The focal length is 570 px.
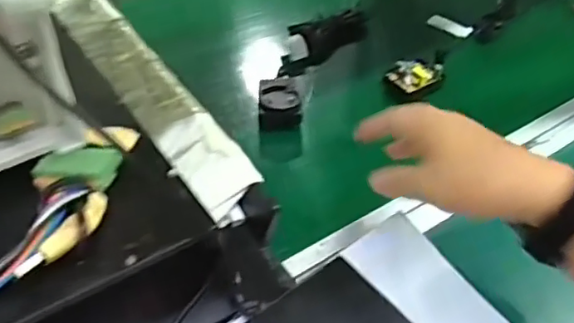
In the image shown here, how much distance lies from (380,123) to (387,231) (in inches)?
3.91

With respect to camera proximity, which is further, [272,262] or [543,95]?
[543,95]

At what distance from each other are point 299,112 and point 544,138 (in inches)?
9.42

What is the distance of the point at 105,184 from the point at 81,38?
260 millimetres

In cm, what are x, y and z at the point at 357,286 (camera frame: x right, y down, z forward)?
(4.5, 8.0, 35.7)

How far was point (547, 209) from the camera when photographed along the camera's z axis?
299 millimetres

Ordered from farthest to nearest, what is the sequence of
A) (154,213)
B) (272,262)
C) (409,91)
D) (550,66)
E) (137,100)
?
(550,66)
(409,91)
(137,100)
(272,262)
(154,213)

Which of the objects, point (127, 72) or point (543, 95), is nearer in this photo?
point (127, 72)

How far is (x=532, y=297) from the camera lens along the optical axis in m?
0.426

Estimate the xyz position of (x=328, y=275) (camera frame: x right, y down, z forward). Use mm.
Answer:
(27, 72, 358)

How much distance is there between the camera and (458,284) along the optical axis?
410mm

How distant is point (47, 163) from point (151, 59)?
0.208m

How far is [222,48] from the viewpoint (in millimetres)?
889

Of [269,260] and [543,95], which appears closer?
[269,260]

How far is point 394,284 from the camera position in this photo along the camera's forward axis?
420 mm

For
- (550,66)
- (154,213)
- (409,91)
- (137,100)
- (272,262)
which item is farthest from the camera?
(550,66)

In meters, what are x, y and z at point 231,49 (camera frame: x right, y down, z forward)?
(-0.082, -0.169, 0.890)

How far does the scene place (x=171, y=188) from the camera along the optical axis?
1.106 ft

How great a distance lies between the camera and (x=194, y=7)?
86.2 cm

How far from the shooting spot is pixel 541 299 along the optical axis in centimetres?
42.2

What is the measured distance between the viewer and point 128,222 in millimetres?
314

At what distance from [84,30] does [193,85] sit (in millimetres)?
351

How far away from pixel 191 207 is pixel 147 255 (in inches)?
1.53
